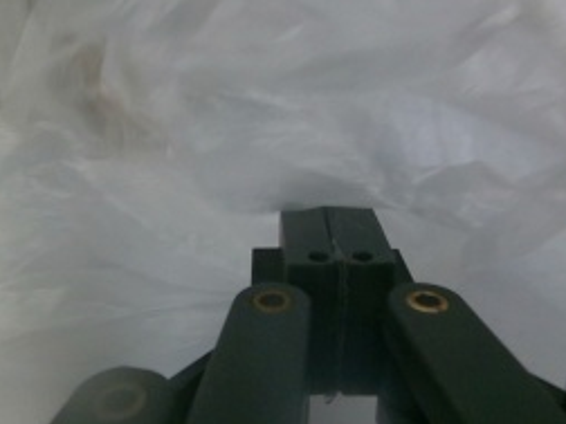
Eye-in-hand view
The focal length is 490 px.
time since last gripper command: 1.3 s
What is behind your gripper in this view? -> Crinkled, whitish plastic is behind my gripper.
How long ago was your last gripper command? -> My last gripper command was 1.3 seconds ago.
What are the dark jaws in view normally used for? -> They are used for gripping and holding objects.
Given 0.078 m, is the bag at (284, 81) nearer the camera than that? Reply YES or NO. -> NO.
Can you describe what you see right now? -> I see my dark gripper with its jaws closed, in front of a crinkled, whitish, translucent plastic sheet or bag.
